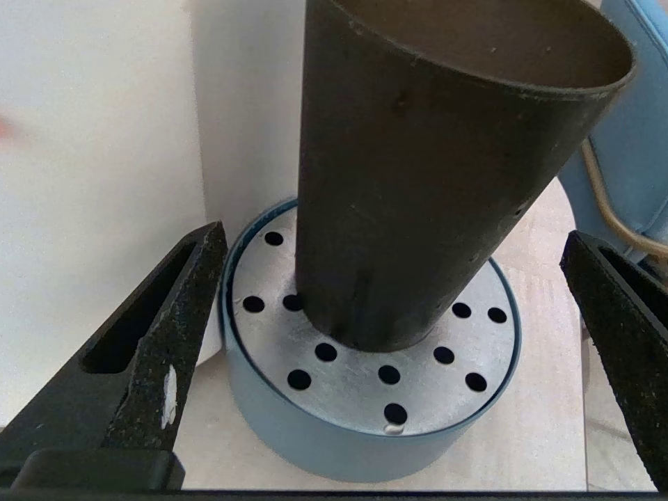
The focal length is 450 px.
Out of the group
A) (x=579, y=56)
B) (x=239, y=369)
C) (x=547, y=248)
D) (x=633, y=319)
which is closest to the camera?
(x=633, y=319)

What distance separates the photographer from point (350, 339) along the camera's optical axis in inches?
6.36

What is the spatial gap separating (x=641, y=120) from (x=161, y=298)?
70.5 cm

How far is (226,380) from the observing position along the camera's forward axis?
20.6 cm

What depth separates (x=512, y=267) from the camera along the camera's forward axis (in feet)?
0.973

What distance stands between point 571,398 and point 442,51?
0.194 meters

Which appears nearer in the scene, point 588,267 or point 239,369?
point 588,267

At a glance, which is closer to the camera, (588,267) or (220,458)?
(588,267)

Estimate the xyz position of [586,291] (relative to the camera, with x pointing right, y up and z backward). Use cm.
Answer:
(6.3, -1.0, -11.1)

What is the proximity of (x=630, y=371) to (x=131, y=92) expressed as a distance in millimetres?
123

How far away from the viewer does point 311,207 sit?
12.9 cm

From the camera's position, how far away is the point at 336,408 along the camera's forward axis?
0.498ft

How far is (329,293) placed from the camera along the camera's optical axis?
0.484ft

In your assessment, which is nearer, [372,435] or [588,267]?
[588,267]

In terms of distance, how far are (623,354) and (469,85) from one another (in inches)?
2.58

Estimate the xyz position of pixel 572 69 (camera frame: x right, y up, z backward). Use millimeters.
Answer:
(63, 48, -117)

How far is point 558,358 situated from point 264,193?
188 mm

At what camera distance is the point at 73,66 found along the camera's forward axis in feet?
0.304

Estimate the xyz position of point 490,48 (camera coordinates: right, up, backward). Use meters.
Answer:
(0.046, 0.059, -0.132)

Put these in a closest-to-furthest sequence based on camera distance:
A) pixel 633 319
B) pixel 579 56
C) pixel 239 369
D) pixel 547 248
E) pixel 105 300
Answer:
pixel 633 319 < pixel 579 56 < pixel 105 300 < pixel 239 369 < pixel 547 248

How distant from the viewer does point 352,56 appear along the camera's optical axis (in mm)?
87

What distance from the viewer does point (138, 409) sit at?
3.11 inches

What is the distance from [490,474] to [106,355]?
182mm
